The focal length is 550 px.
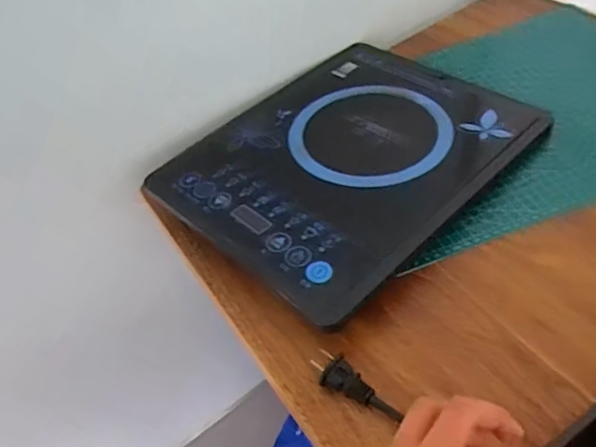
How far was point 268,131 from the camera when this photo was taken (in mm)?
600

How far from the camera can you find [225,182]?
21.72 inches

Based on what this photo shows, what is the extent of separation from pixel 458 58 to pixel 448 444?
52.7cm

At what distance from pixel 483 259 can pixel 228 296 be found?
23.1 centimetres

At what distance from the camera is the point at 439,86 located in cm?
63.3

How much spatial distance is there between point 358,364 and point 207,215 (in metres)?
0.204

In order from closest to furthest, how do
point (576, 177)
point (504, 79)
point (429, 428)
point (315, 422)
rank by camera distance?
point (429, 428) → point (315, 422) → point (576, 177) → point (504, 79)

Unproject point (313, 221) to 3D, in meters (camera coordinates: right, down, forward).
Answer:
(0.014, -0.002, 0.503)

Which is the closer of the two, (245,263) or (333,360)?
(333,360)

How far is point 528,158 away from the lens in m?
0.557

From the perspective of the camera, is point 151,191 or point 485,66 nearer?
point 151,191

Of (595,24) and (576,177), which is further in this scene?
(595,24)

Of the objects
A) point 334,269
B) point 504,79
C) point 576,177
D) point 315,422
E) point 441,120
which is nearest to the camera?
point 315,422

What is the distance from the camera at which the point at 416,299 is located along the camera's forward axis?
471 mm

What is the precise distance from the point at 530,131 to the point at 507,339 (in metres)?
0.234

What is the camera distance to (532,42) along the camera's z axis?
0.702 metres

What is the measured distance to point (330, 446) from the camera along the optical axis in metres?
0.400

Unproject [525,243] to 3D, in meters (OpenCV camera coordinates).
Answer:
(0.202, 0.018, 0.488)

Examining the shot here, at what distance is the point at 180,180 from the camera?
56.5 centimetres

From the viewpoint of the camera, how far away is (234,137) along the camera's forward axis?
597mm

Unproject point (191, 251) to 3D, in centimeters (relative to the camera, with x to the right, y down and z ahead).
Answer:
(-10.4, 2.7, 53.8)

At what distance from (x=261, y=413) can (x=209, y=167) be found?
71.8 cm

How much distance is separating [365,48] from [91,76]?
353mm
